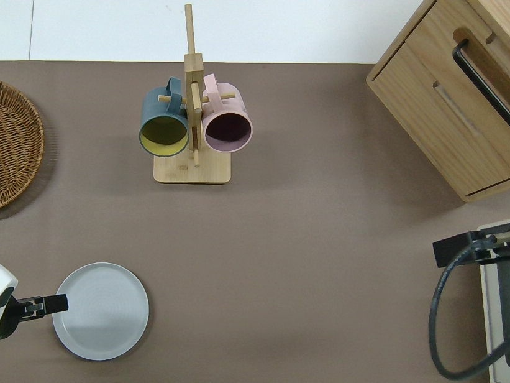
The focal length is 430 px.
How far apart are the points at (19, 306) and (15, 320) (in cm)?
2.1
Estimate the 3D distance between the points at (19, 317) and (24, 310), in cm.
1.4
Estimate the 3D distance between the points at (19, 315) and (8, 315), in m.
0.025
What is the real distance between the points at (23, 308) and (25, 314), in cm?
1.1
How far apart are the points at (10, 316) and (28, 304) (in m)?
0.041
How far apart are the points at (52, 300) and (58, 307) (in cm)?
1.8
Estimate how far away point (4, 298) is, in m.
0.573
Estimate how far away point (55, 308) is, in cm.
67.1
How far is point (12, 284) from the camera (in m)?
0.571
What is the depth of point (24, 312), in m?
0.648
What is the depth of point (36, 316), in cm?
68.1
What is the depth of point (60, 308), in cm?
68.3
